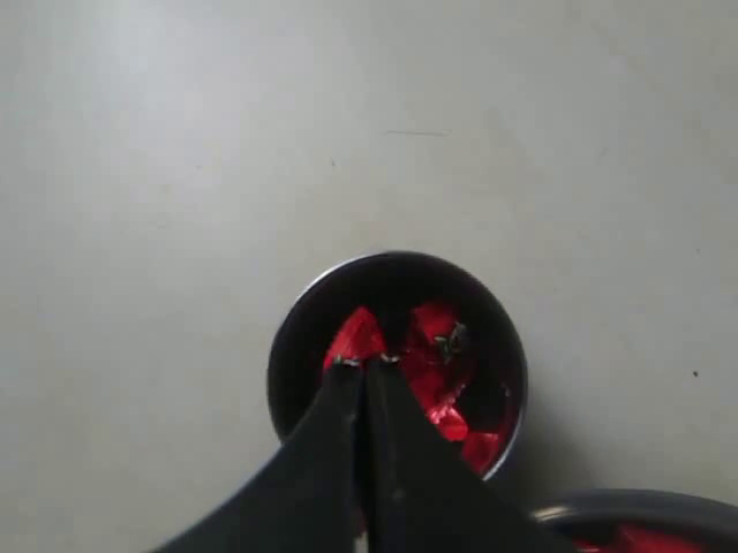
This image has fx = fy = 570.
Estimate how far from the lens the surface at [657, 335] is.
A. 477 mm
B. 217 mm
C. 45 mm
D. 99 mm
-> B
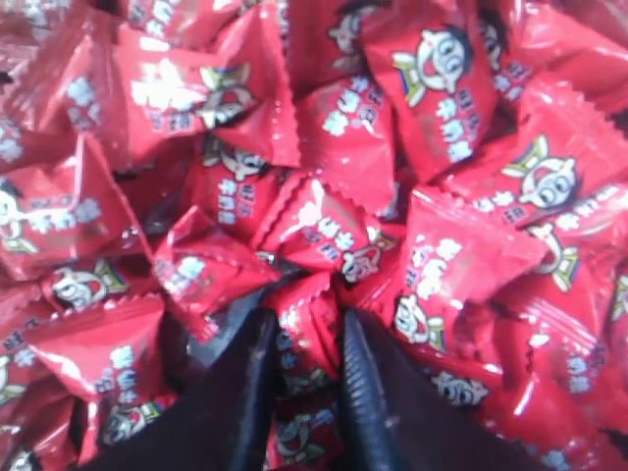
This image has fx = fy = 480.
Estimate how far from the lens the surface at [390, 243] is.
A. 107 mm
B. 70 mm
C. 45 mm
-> A
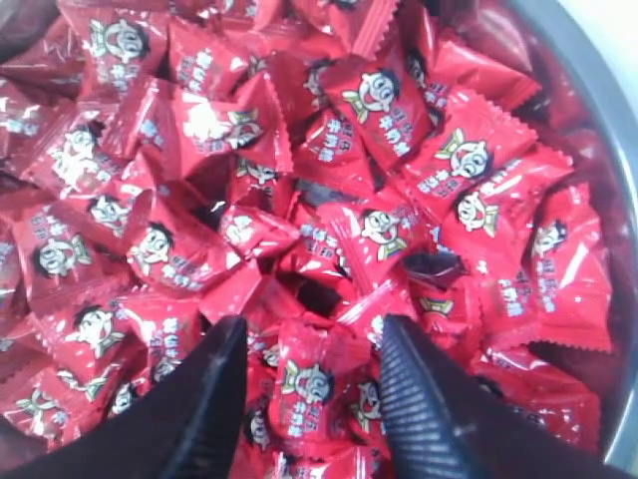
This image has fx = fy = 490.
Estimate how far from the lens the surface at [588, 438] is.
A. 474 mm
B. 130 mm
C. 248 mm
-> B
